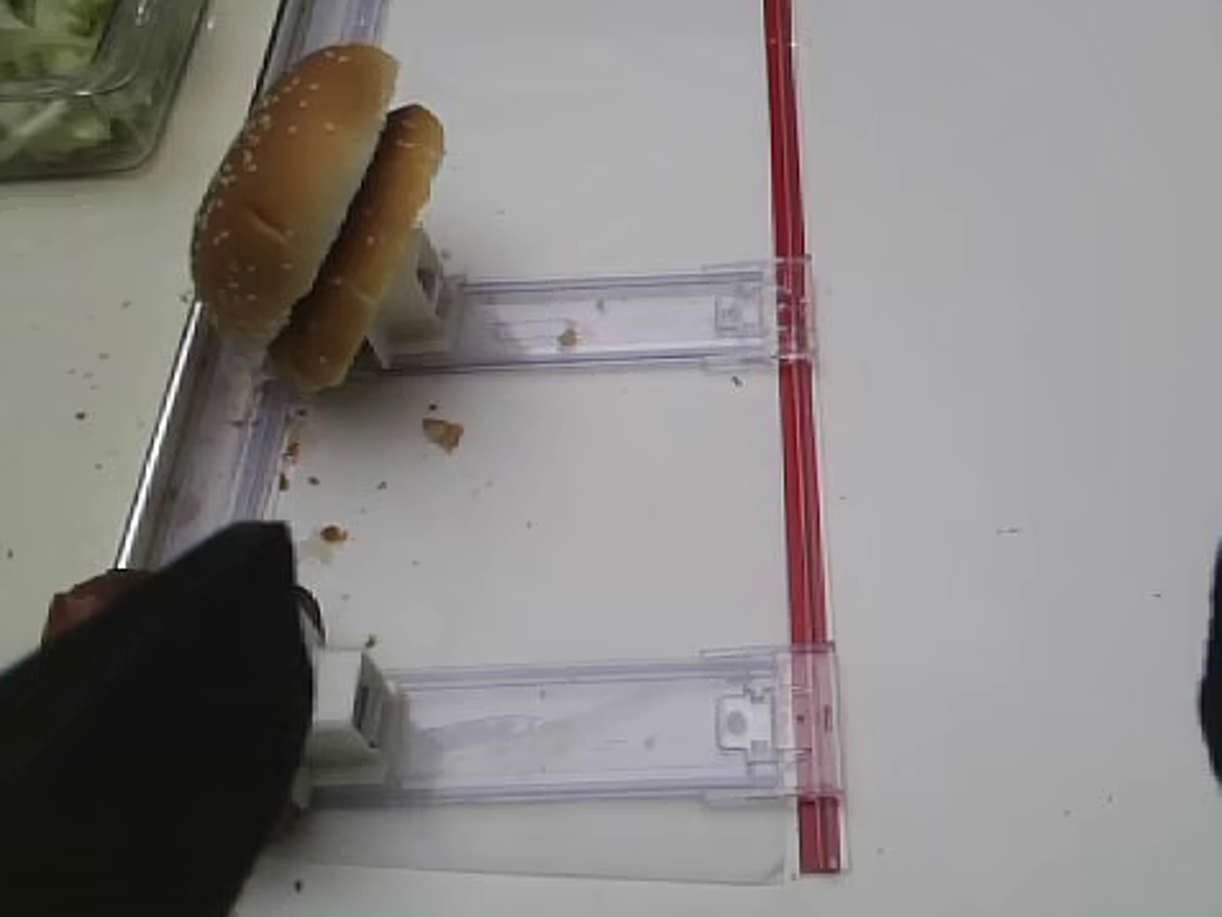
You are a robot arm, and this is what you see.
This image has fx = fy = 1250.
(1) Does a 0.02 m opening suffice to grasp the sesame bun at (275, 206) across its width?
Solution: nope
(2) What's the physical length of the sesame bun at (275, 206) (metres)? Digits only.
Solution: 0.085
